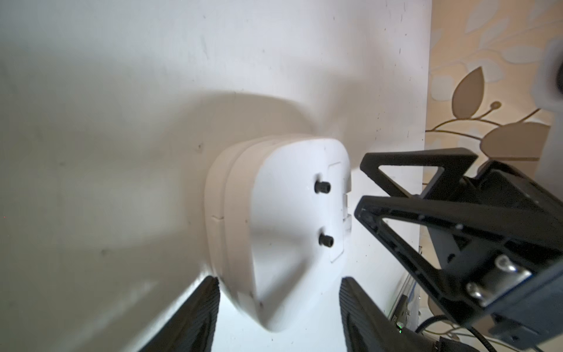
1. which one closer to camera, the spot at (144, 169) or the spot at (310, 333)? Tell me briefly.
The spot at (144, 169) is nearer the lens.
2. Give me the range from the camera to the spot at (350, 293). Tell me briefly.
Somewhere near 0.084 m.
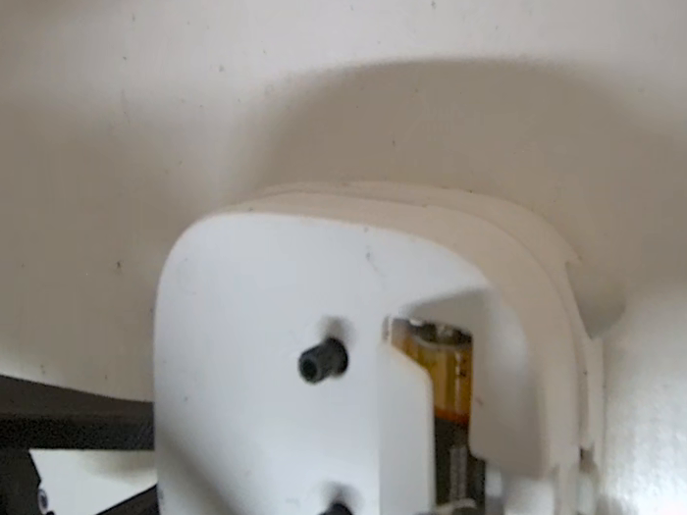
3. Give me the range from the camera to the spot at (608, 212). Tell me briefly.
Somewhere near 0.127 m.
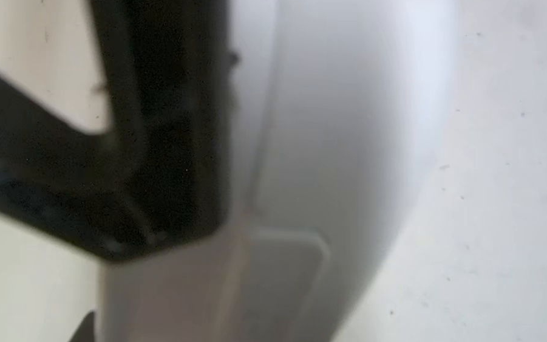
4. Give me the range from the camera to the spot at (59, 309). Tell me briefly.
Somewhere near 0.255 m.
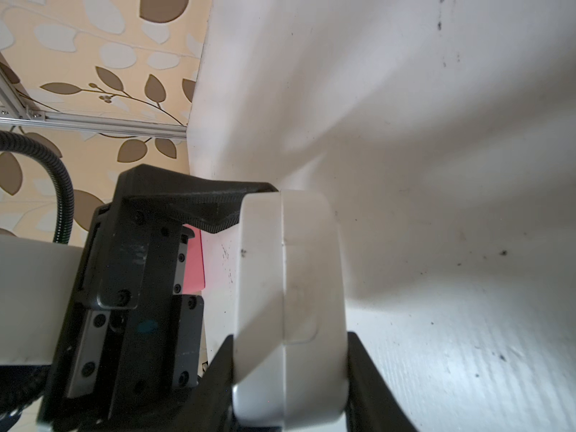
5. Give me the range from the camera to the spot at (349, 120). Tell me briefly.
Somewhere near 0.155 m.
